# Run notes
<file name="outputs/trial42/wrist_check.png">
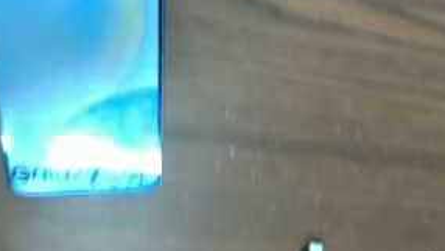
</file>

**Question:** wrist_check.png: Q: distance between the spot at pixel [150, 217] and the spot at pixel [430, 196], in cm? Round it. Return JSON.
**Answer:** {"estimate_cm": 16}

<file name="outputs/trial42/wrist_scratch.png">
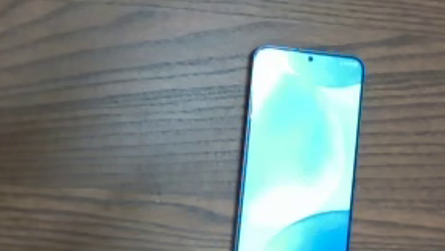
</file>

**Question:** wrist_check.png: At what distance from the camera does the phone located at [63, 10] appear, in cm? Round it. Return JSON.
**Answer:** {"estimate_cm": 19}

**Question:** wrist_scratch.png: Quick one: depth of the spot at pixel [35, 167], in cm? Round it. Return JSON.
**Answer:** {"estimate_cm": 31}

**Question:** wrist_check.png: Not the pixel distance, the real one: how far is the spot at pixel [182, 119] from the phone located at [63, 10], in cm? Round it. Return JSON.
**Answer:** {"estimate_cm": 8}

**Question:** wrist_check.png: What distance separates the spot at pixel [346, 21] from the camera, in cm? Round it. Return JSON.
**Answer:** {"estimate_cm": 23}

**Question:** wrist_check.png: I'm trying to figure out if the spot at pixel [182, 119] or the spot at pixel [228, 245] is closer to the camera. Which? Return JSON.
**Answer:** {"estimate": "spot at pixel [182, 119]"}

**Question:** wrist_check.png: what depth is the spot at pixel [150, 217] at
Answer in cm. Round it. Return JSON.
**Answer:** {"estimate_cm": 27}

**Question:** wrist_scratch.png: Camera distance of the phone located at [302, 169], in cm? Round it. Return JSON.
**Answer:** {"estimate_cm": 34}

